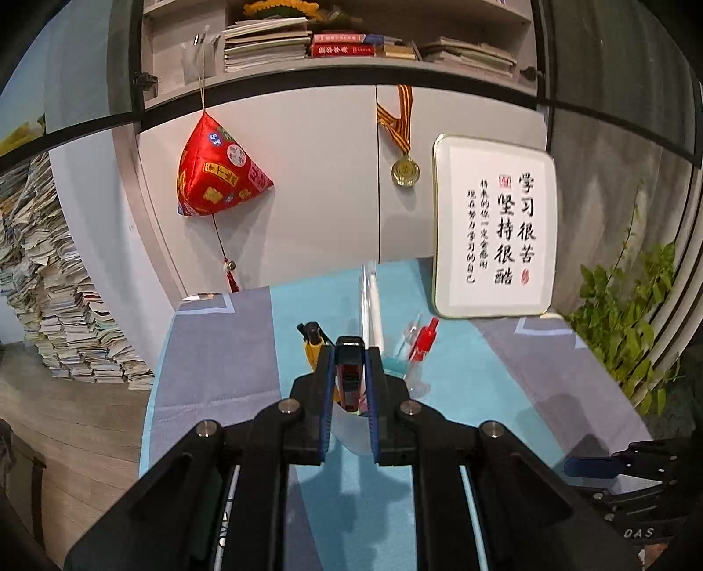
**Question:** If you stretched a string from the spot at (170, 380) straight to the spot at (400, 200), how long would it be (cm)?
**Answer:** 57.4 centimetres

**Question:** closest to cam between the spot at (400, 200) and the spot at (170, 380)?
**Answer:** the spot at (170, 380)

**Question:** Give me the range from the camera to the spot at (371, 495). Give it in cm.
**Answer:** 17.7 centimetres

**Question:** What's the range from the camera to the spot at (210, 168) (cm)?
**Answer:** 35.0 centimetres

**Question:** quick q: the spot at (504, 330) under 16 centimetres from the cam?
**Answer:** no

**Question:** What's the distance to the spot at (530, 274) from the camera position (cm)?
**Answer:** 31.6 centimetres

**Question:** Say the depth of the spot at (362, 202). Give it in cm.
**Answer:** 58.3 centimetres

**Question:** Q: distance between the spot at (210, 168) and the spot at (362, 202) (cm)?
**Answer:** 33.8 centimetres

